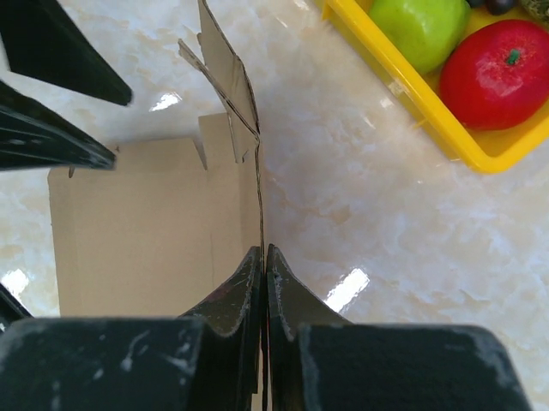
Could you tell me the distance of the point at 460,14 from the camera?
9.26 inches

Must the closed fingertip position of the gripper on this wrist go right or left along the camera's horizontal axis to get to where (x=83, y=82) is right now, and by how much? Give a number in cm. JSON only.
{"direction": "left", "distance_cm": 12.6}

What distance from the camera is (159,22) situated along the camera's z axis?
0.315 metres

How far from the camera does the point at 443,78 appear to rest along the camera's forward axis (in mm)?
257

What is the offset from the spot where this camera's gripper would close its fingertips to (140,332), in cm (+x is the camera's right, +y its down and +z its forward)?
(-1.0, -0.8, -11.6)

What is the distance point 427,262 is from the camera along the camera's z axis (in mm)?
298

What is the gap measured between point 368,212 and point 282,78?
14.5 cm

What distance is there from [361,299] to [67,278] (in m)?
0.280

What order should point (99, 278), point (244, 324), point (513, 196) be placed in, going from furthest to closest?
point (99, 278) → point (513, 196) → point (244, 324)

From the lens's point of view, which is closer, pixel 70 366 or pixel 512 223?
pixel 70 366

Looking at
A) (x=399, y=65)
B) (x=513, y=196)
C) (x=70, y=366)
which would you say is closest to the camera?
(x=70, y=366)

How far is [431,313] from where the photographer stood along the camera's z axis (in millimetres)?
298

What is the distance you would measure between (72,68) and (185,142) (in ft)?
0.367

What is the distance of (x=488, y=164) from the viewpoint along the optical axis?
0.234m

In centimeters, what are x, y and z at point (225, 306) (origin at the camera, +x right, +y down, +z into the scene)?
(-1.2, 2.4, 8.3)

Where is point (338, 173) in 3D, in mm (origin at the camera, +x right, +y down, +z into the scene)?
(58, -32, 304)

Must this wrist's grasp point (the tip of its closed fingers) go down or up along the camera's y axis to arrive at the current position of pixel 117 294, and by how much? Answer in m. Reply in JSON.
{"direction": "down", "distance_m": 0.062}

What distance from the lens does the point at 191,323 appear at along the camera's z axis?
3.4 cm

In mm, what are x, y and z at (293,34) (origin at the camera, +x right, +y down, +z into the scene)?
(18, -159, 306)

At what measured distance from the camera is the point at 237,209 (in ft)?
1.008

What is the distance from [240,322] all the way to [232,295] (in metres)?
0.020

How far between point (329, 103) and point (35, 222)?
0.997 feet

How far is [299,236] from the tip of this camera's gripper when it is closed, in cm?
15.9

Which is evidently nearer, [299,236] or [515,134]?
[515,134]

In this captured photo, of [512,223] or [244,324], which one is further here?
[512,223]

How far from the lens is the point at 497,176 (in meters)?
0.294

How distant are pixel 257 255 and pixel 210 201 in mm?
189
